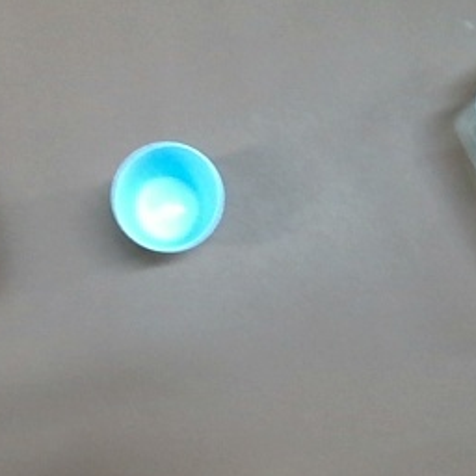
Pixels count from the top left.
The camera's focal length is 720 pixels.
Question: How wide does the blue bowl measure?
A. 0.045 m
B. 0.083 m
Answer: B. 0.083 m

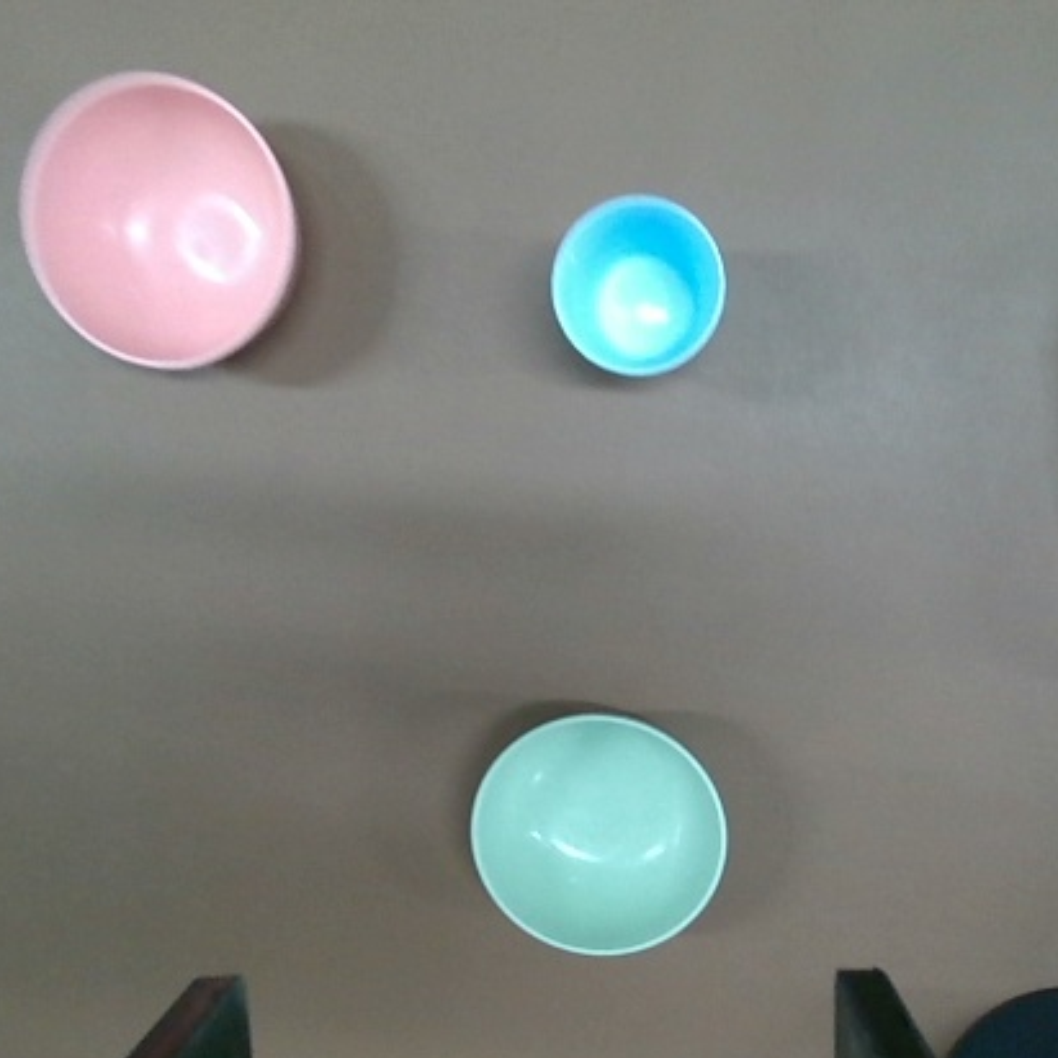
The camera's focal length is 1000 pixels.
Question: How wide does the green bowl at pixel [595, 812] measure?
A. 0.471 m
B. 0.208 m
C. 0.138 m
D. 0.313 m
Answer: C. 0.138 m

